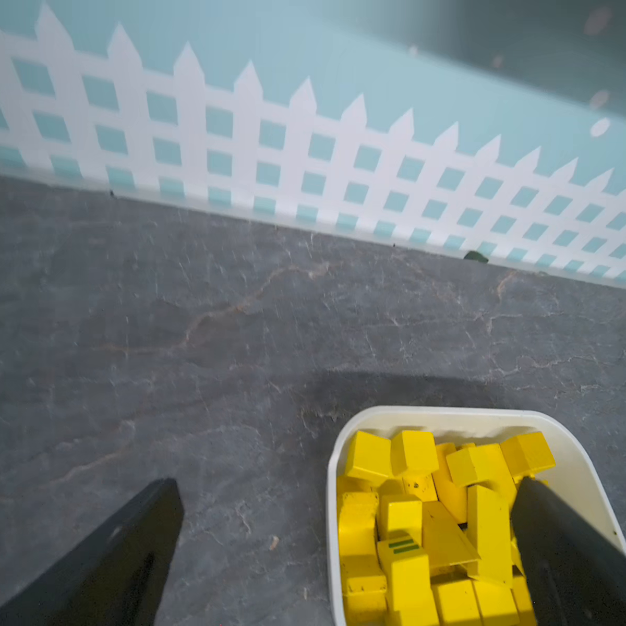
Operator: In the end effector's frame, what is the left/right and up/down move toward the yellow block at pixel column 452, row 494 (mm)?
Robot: 98 mm right; 195 mm down.
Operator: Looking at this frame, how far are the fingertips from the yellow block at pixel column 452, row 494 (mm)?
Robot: Approximately 262 mm.
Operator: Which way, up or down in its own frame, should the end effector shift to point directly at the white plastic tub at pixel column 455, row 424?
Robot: Down.
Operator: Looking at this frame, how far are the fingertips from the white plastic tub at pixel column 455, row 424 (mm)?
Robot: Approximately 235 mm.
